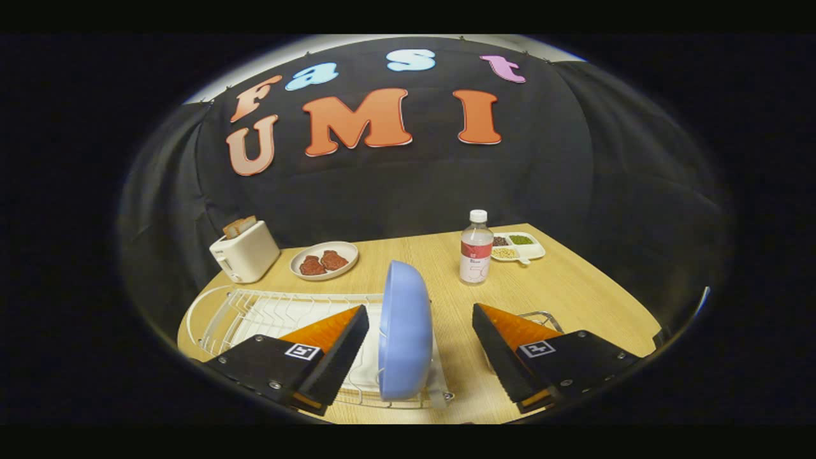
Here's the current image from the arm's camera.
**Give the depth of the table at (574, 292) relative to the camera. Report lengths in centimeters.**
32.2cm.

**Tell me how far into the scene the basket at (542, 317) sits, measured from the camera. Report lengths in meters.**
The basket at (542, 317) sits about 0.279m away.

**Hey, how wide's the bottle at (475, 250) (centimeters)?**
Best guess: 5.8cm.

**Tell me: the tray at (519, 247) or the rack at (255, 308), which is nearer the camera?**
Looks like the rack.

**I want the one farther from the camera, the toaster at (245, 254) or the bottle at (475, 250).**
I'd go with the toaster.

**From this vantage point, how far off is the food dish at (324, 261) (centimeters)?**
Depth: 53.6cm.

